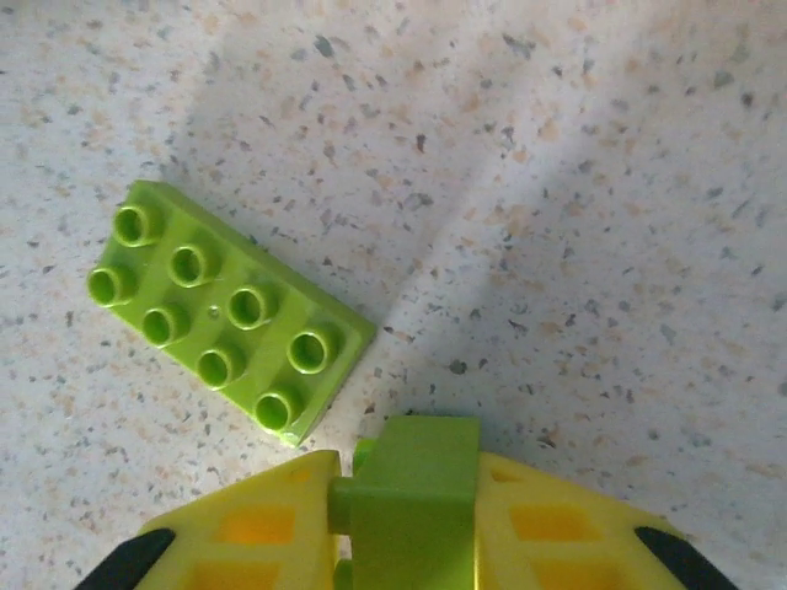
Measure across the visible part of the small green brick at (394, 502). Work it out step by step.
Actual size ≈ 2.2 cm
Edge pixels: (330, 500), (474, 506)
Size in the image = √((474 − 330)² + (506 − 500)²) = 144 px
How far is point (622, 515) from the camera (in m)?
0.07
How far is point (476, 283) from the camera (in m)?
0.10
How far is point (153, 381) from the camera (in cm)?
12.5
